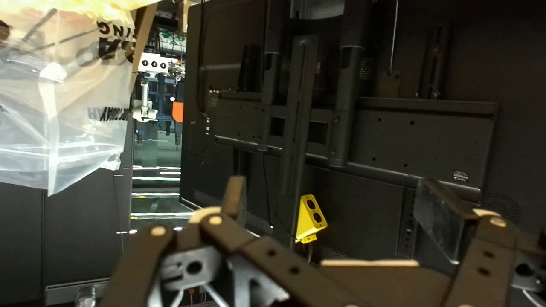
<question>How far is the large black screen at pixel x=384, y=204 from the yellow socket box at pixel x=311, y=218, in cm? Reply in plain English.</question>
<answer>roughly 18.7 cm</answer>
<question>narrower than 3.6 cm, the yellow socket box?</question>
<answer>No.</answer>
<question>what is distance of the yellow socket box to the camera
Give it in cm. Reply in plain English.</question>
<answer>Looks like 80.6 cm.</answer>
<question>Guess how far the large black screen is from the lens. Give it in cm. Reply in plain English.</question>
<answer>71.5 cm, roughly.</answer>
